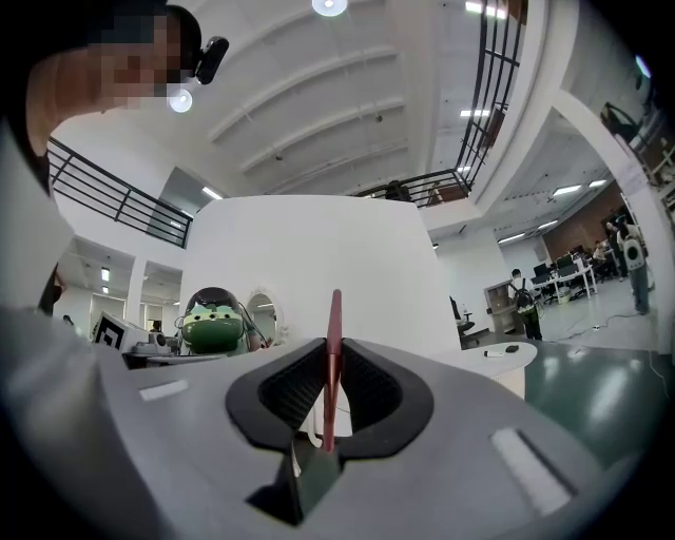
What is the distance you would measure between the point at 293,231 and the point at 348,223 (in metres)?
0.618

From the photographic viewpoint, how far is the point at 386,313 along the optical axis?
1189 millimetres

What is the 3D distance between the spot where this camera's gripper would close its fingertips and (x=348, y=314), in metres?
1.227

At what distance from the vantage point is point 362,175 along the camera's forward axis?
18.025ft

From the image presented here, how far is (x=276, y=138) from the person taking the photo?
151.41 inches

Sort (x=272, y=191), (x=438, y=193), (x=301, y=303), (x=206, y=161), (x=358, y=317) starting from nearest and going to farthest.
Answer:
(x=358, y=317) < (x=301, y=303) < (x=438, y=193) < (x=206, y=161) < (x=272, y=191)

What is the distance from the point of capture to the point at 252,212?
203.6cm

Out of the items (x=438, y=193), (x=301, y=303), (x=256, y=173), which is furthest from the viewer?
(x=256, y=173)

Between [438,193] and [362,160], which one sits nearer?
[438,193]

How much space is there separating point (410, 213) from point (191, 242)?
393.9 cm

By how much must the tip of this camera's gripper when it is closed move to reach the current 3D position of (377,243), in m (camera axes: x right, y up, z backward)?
(0.344, 0.272, -1.246)

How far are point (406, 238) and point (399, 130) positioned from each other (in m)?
4.931

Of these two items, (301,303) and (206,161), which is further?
(206,161)

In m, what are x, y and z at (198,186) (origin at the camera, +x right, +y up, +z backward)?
(-4.821, 2.845, -4.104)

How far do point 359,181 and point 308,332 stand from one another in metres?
6.045

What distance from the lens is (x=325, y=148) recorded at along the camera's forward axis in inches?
170.91

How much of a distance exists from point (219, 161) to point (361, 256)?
560.6cm

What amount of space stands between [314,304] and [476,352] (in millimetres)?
1284

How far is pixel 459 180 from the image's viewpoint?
2.628 meters

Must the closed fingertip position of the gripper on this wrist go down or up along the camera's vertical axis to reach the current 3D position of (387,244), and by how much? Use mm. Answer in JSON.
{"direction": "up", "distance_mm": 259}

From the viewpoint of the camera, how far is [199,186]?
4.110 metres

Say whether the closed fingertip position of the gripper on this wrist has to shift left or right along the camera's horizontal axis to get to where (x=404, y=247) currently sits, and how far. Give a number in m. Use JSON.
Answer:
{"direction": "right", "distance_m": 0.560}

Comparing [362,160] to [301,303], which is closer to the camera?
[301,303]

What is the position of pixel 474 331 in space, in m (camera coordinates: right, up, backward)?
(3.273, -1.531, -3.005)

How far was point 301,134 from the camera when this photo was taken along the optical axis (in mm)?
3731

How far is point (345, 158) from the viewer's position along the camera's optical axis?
15.509 feet

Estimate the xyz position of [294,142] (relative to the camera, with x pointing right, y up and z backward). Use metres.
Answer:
(-1.299, 3.759, -3.970)
